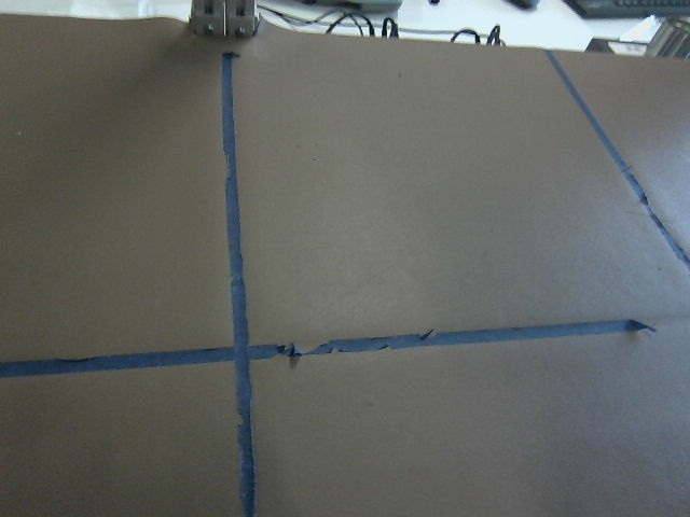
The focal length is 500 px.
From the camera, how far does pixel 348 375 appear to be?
0.335 meters

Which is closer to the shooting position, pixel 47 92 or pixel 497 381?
pixel 497 381

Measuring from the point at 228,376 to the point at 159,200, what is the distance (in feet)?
0.530

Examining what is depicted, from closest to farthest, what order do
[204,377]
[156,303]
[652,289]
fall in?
[204,377], [156,303], [652,289]

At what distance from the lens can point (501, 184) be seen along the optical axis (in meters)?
0.476

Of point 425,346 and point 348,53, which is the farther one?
point 348,53

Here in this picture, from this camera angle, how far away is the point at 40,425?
0.940 ft

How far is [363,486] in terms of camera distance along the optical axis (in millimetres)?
295

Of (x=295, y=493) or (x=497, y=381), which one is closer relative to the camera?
(x=295, y=493)

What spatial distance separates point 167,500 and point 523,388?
23.8 cm

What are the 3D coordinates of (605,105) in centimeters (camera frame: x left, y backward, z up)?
(-30.5, -58.8, 18.4)

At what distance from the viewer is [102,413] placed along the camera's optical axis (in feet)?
0.973

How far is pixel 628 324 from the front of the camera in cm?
39.9

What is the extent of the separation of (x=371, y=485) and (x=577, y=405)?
0.521 feet

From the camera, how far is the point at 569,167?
508 mm

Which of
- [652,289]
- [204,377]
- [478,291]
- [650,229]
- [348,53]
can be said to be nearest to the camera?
[204,377]

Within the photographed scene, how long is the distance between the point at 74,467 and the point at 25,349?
85 millimetres

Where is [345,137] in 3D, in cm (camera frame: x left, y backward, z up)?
(0.0, -47.9, 11.9)

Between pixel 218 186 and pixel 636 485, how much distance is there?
1.218 ft

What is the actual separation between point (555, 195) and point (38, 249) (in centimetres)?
44.0

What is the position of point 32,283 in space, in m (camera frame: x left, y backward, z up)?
(0.212, -0.339, -0.015)

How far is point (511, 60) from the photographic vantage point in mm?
614

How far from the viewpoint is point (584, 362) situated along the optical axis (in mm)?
372
